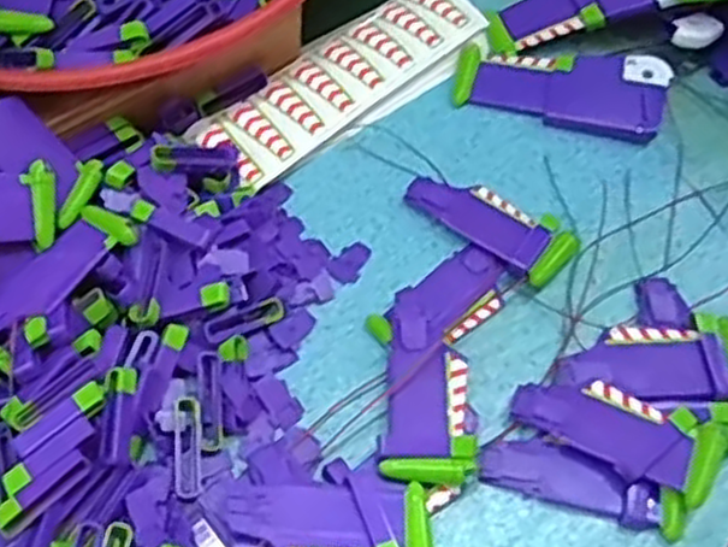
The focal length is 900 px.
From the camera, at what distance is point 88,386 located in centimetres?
40.4

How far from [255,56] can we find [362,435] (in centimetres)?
22.5

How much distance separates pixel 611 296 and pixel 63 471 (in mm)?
293

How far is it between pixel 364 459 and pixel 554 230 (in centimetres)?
16.7

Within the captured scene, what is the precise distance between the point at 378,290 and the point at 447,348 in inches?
2.10

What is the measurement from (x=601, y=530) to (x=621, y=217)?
0.173 meters

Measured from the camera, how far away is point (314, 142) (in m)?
0.517

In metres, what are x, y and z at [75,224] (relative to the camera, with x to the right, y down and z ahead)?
(-0.150, -0.025, 0.450)

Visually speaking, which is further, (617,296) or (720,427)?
(617,296)

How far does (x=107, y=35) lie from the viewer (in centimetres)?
44.5

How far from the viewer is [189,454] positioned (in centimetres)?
42.4

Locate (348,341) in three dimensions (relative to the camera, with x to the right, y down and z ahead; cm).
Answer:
(-1.0, 3.5, 47.4)

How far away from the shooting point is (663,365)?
47.0 centimetres

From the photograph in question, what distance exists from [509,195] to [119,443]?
0.851 feet

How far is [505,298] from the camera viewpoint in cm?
49.1

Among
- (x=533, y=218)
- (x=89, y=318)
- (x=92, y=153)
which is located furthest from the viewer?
(x=533, y=218)

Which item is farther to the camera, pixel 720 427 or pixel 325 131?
pixel 325 131

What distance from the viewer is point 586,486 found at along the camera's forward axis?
44.2 centimetres

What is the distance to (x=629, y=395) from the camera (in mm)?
460

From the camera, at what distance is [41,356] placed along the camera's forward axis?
411mm

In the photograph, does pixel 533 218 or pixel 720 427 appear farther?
pixel 533 218

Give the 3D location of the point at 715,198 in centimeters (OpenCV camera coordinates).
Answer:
(19.2, -4.3, 53.3)

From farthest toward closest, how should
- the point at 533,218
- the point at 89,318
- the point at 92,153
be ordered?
the point at 533,218 > the point at 92,153 > the point at 89,318
